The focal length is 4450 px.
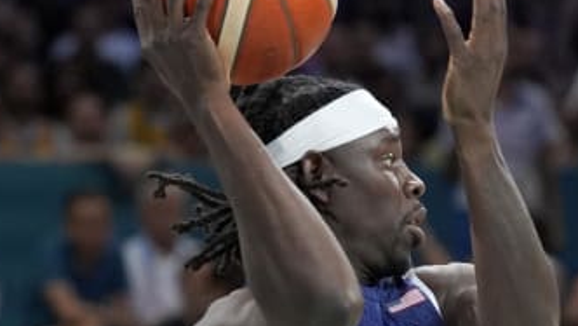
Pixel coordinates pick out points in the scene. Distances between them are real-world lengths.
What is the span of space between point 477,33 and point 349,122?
313 millimetres

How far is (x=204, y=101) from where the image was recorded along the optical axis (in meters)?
7.63

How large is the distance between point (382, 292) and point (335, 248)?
97cm

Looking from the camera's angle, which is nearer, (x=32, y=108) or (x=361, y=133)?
(x=361, y=133)

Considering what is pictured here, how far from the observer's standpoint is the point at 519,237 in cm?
840

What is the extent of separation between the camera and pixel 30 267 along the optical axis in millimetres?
22678

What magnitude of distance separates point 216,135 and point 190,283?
1331 cm

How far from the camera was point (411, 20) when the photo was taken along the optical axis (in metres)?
29.5

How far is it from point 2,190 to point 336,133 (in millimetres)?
14505

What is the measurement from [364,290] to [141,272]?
13682mm

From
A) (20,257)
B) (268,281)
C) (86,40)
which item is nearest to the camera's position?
(268,281)

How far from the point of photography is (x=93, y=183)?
2300cm

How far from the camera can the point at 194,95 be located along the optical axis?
7.63 m

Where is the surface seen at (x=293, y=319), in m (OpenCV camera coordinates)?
(0.01, 0.27, 7.65)

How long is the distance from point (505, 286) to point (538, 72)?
63.3 feet

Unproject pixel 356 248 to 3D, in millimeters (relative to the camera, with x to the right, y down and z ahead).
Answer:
(128, 163, 8537)

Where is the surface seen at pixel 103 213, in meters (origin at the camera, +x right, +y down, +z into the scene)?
(-0.92, 0.25, 22.20)

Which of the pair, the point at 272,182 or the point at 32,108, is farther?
the point at 32,108

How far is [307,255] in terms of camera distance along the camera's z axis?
7598mm

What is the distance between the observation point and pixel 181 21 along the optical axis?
7581 mm

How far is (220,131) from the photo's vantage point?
7608 mm

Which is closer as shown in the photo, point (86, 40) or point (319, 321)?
point (319, 321)

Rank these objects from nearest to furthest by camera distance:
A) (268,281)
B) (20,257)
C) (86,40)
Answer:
(268,281) → (20,257) → (86,40)
